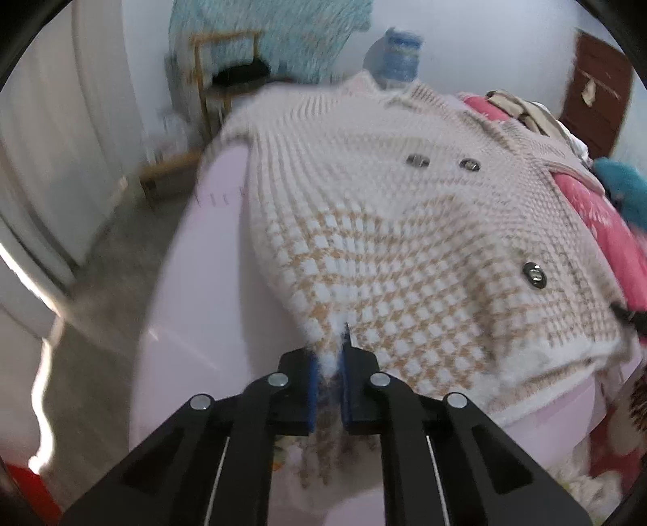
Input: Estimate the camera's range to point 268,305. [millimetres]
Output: 133
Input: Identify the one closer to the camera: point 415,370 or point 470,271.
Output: point 415,370
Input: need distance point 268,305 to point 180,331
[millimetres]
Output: 59
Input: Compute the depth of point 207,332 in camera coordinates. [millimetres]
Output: 128
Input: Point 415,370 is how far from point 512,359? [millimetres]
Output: 58
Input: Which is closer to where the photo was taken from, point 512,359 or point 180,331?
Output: point 512,359
